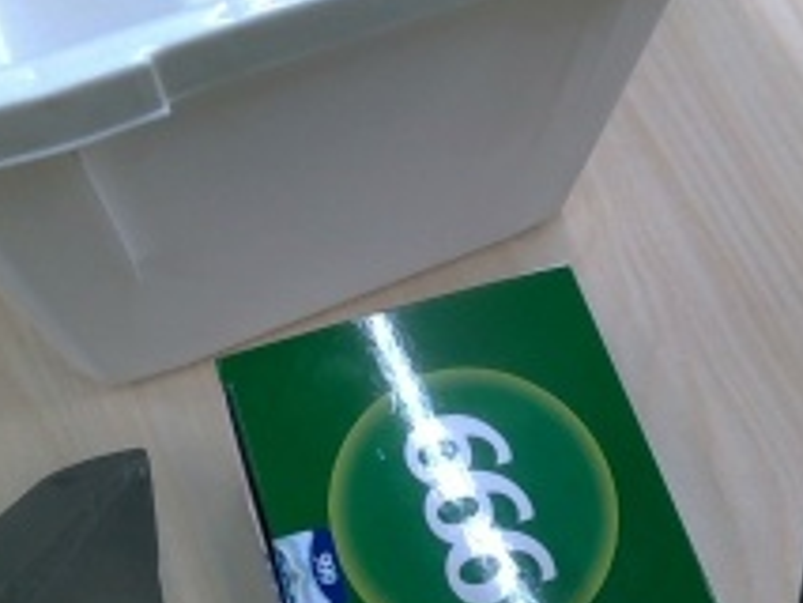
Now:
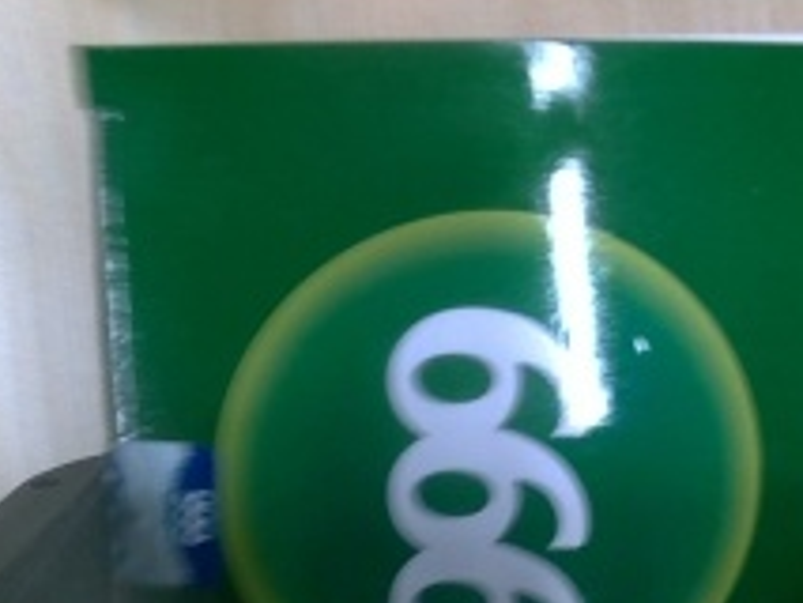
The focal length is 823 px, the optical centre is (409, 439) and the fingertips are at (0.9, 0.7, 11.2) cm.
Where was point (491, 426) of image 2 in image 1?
[464, 470]
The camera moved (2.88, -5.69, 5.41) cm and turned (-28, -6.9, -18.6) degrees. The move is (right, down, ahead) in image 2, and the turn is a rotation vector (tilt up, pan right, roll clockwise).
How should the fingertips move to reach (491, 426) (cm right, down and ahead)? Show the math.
Same point in image 1: (464, 470)
Lens distortion: small
Without the rotation = (464, 470) rotated by (28, 6.9, 18.6) degrees = (633, 82)
Disparity in y = 82 - 426 = -344 px
Pixels from centre = 82 - 439 = -357 px
Depth = (focal length * move down - pixels from centre * move ahead) / disparity = (823 * (-5.69) - (-357) * 5.41) / (-344) = (-4682.87 - (-1931.37)) / (-344) = -2751.5 / (-344) = 8.0 cm
Right of the camera = (x - centre x) * depth / focal length = (491 - 409) * 8.0 / 823 = 0.8 cm
Down from the camera = (y - centre y) * depth / focal length = (426 - 439) * 8.0 / 823 = -0.1 cm
From the fingertips = (right, down, depth) - fingertips = (0.8, -0.1, 8.0) - (0.9, 0.7, 11.2) = (-0.1, -0.8, -3.2) cm
If I closed now, would that point be between the fingertips? maybe
